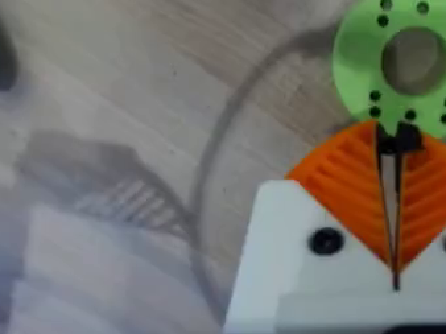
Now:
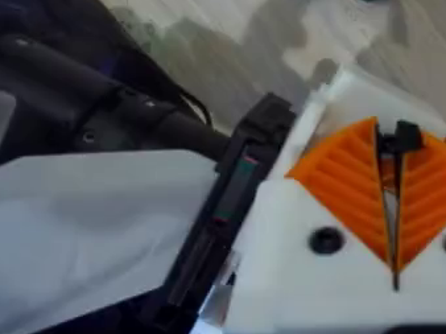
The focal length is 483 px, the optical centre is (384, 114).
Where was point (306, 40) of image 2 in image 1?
out of view
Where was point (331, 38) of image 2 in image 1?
out of view
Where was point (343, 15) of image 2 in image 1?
out of view
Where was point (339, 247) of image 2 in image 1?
on the gripper
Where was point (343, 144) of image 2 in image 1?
on the gripper
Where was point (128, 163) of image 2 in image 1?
out of view
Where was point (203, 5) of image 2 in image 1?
out of view
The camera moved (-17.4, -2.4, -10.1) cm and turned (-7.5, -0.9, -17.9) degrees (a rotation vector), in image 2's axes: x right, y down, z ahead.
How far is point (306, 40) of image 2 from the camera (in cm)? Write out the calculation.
Same point in image 1: out of view, so can't triangulate
Depth: about 37.0 cm
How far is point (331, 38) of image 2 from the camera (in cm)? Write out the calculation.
Same point in image 1: out of view, so can't triangulate
Depth: about 36.9 cm
